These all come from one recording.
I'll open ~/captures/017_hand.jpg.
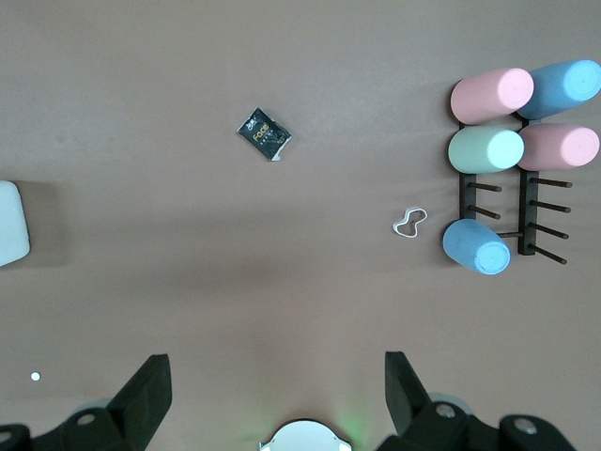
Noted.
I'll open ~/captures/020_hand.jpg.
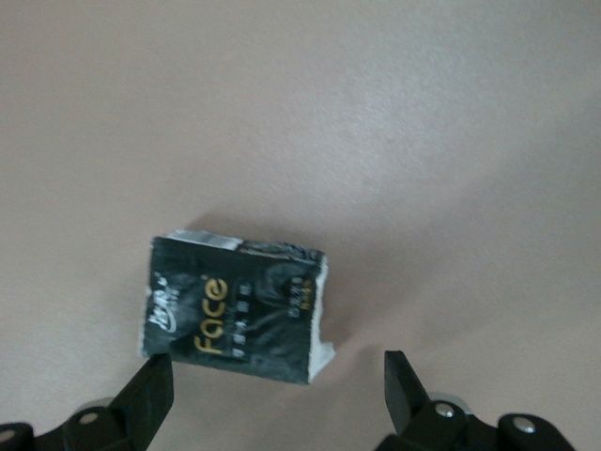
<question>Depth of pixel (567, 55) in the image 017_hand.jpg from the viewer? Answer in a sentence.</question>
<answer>That's 583 mm.</answer>
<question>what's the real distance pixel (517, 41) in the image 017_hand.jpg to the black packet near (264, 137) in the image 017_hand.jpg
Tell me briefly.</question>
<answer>Best guess: 438 mm.</answer>
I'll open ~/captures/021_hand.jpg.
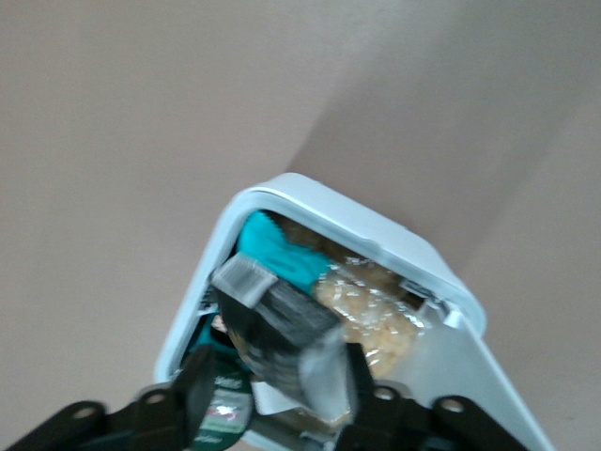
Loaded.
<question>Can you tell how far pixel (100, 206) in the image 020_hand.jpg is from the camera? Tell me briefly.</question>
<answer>Around 167 mm.</answer>
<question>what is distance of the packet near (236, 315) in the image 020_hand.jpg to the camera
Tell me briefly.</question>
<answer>135 mm.</answer>
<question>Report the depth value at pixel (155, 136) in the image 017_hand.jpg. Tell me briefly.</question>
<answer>622 mm or so.</answer>
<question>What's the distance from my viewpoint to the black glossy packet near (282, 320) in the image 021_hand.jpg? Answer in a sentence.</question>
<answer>The black glossy packet near (282, 320) in the image 021_hand.jpg sits about 155 mm away.</answer>
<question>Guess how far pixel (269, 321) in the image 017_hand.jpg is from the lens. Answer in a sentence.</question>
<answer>It's roughly 693 mm from the lens.</answer>
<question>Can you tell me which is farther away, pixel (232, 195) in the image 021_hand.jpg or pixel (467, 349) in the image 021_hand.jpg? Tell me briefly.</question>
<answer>Probably pixel (232, 195) in the image 021_hand.jpg.</answer>
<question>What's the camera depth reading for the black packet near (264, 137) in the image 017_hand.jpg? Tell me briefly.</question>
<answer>Estimated at 605 mm.</answer>
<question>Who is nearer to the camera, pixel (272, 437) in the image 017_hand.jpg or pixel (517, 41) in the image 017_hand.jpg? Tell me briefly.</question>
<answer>Should be pixel (517, 41) in the image 017_hand.jpg.</answer>
